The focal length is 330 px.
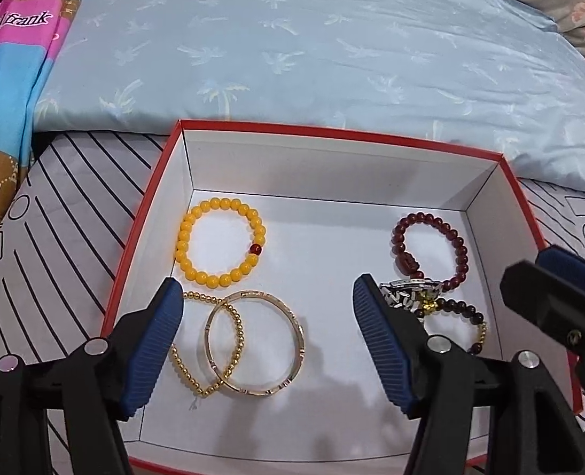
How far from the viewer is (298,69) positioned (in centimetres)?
27.5

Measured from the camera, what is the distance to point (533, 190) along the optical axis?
272 millimetres

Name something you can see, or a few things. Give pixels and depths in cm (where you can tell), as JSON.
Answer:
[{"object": "dark-and-gold bead bracelet", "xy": [466, 323]}, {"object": "gold bead chain", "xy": [184, 369]}, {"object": "yellow bead bracelet", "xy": [220, 243]}, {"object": "gold bangle", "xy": [255, 341]}, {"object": "pale blue pillow", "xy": [319, 34], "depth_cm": 32.5}, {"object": "dark red bead bracelet", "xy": [429, 244]}]

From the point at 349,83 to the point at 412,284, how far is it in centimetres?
18.6

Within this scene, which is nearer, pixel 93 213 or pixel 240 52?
pixel 93 213

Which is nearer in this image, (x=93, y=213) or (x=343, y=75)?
(x=93, y=213)

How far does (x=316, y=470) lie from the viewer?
142mm

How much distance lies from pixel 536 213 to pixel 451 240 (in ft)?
0.400

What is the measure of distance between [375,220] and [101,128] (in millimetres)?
240

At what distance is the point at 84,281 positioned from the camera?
0.181 metres

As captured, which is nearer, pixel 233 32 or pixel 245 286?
pixel 245 286

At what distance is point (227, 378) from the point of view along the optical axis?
6.50 inches

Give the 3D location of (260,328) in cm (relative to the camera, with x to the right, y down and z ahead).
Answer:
(-1.8, 5.3, 18.4)

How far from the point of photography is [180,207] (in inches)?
8.09

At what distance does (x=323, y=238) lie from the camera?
22.2cm

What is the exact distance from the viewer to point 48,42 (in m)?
0.246

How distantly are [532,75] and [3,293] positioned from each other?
27.86 inches

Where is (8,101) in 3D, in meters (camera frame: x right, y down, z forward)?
(-0.268, -0.119, 0.203)
